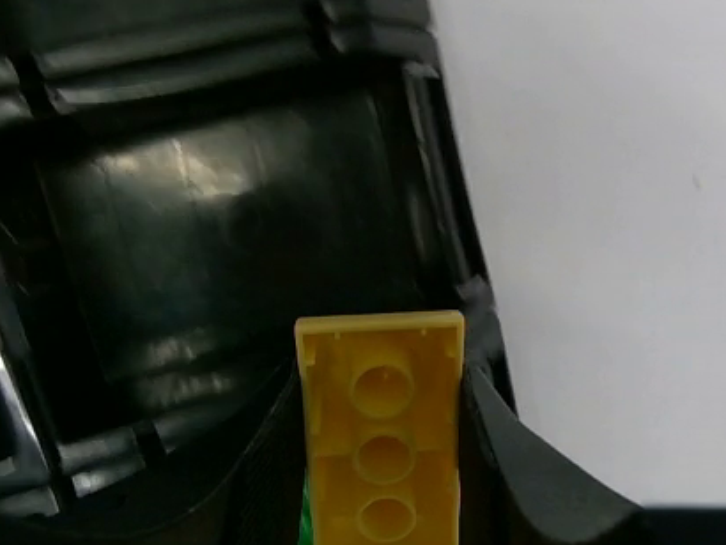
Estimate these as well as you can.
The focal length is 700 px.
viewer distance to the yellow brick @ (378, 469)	14.2cm
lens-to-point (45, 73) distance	21.7cm
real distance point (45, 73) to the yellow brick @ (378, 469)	16.0cm
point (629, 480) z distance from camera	35.0cm
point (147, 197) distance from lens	29.5cm
